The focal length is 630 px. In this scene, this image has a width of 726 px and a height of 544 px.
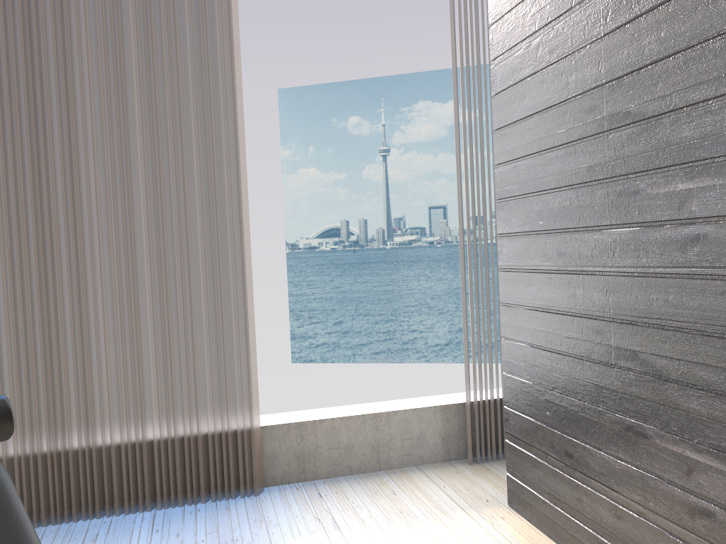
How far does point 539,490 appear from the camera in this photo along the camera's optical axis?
2.12m

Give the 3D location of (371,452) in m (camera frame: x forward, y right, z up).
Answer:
(2.77, 0.04, -0.80)

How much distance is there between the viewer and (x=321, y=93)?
3282cm

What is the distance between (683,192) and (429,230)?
3045cm

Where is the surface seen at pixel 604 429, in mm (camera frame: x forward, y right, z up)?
(1761, 676, -442)

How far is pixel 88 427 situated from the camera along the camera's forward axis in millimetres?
2397

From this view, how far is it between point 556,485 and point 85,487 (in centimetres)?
173

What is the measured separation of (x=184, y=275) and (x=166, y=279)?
7 cm

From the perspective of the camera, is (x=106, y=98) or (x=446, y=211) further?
(x=446, y=211)

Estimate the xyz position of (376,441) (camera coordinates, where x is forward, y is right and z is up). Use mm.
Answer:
(2771, 58, -748)

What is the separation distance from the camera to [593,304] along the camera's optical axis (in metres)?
1.78

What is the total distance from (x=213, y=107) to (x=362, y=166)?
30.4 meters

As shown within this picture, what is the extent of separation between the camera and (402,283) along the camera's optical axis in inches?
1267

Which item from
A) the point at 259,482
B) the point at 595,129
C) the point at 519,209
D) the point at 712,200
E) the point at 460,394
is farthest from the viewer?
the point at 460,394

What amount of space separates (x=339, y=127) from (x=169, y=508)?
31.3 m

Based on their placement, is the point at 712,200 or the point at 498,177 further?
the point at 498,177

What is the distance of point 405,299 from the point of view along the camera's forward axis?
32178 mm

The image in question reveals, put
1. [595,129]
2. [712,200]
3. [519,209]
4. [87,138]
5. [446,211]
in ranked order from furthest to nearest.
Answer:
[446,211], [87,138], [519,209], [595,129], [712,200]

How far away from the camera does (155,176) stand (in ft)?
7.98

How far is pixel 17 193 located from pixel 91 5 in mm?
762

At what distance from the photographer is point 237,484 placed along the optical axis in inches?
101

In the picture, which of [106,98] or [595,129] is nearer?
[595,129]

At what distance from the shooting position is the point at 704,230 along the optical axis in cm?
138
